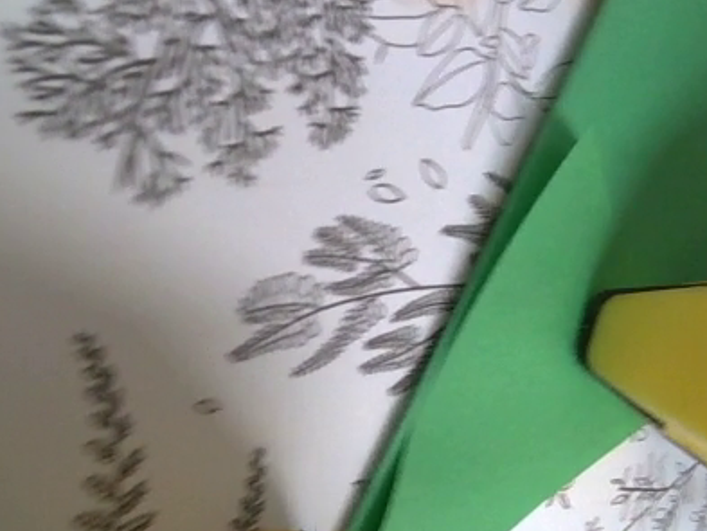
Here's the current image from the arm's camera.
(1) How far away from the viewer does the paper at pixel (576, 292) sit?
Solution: 0.133 meters
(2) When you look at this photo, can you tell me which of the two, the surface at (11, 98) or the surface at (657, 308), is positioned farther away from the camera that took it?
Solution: the surface at (657, 308)
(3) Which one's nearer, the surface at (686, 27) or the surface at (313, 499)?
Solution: the surface at (313, 499)
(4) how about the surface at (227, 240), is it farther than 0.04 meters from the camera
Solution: yes
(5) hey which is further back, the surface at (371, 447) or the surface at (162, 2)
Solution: the surface at (371, 447)
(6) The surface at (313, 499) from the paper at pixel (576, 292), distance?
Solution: 0.066 meters
